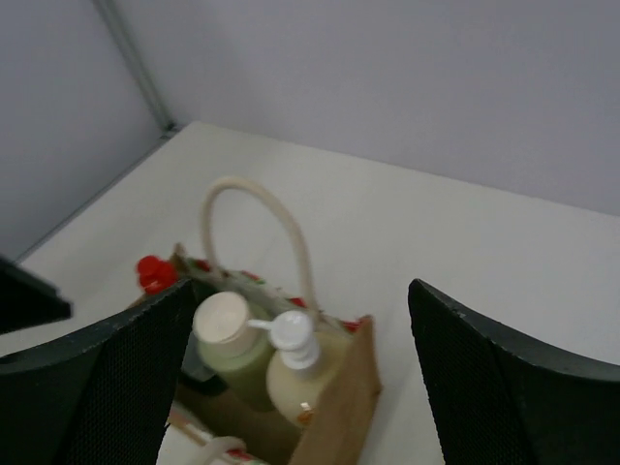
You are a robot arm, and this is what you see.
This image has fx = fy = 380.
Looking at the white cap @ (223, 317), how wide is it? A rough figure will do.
Approx. 5 cm
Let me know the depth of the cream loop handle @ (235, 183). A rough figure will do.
Approx. 28 cm
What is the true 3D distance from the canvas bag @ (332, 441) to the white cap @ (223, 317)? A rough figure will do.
Approx. 13 cm
